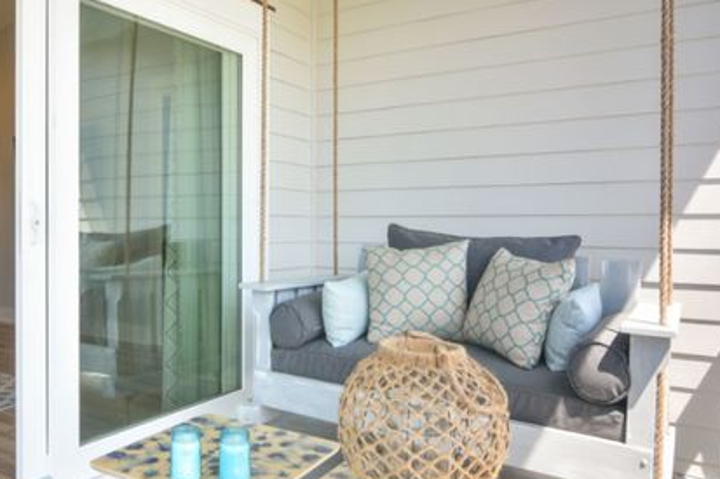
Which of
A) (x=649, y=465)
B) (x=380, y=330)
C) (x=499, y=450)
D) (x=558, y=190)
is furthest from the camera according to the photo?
(x=558, y=190)

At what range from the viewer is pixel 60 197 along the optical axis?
86.6 inches

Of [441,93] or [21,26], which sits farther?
[441,93]

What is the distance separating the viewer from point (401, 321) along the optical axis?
2.61 m

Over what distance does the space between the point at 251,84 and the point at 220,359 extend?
1473 millimetres

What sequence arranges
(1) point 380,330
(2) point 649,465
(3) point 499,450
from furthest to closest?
(1) point 380,330 → (2) point 649,465 → (3) point 499,450

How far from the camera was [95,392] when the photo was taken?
7.92 ft

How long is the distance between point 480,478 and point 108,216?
1868 millimetres

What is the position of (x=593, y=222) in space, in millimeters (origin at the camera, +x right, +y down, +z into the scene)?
(1071, -84, 3032)

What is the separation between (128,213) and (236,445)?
1.53m

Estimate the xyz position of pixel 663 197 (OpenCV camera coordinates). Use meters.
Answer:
(0.87, -0.12, 1.91)

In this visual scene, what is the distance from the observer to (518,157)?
10.4 feet

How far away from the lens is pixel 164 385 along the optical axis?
279 centimetres

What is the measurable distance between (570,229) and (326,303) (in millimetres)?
1268

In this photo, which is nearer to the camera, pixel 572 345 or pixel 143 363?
pixel 572 345

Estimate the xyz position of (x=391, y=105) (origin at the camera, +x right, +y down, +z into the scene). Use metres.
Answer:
(0.16, -0.76, 3.49)

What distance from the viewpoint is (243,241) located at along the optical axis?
321 centimetres

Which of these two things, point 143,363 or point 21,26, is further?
point 143,363

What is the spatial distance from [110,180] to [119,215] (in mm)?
155

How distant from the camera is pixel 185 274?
9.55 ft

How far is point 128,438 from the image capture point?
8.44 feet

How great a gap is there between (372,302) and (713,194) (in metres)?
1.51

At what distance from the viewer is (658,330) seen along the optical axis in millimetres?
1876
